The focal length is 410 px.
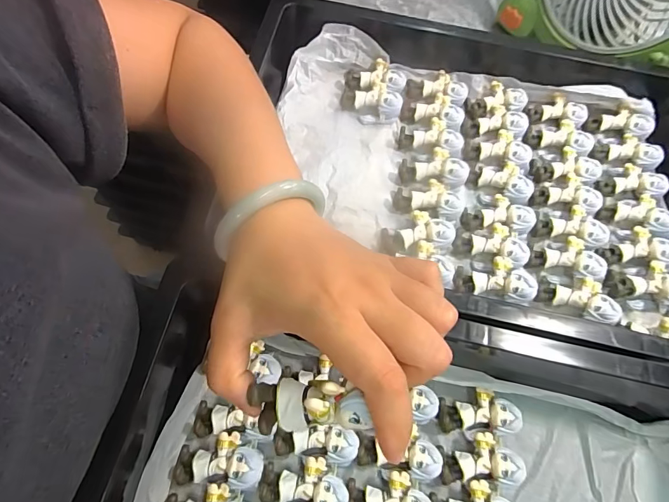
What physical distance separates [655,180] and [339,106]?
315mm

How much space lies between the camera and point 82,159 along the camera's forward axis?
9.26 inches

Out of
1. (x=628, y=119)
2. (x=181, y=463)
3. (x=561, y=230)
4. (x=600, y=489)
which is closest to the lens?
(x=181, y=463)

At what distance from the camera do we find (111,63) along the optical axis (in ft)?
0.685

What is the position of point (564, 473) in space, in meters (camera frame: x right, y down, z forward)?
(0.182, 0.177, 0.339)

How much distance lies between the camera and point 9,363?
16.4cm

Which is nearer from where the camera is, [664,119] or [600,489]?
[600,489]

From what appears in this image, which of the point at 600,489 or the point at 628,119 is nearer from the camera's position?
the point at 600,489

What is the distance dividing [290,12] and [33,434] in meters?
0.471

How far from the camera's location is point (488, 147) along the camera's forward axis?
16.51 inches

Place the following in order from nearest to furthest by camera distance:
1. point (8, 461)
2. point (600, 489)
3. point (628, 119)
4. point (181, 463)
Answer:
1. point (8, 461)
2. point (181, 463)
3. point (600, 489)
4. point (628, 119)

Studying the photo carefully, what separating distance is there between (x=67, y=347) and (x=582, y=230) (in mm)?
409

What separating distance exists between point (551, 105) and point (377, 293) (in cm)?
39.4

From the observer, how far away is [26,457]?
0.179 meters

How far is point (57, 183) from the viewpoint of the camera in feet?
0.701

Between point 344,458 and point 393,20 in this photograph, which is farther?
point 393,20

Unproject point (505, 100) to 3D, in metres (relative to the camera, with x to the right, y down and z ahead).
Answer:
(0.180, -0.160, 0.448)

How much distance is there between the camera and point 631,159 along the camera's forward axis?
17.13 inches

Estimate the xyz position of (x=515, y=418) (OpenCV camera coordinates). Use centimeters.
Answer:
(14.0, 13.0, 32.9)

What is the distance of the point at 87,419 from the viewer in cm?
20.8

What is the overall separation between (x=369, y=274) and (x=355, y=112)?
1.002ft

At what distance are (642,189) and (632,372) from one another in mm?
207

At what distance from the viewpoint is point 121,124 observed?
23.0 centimetres
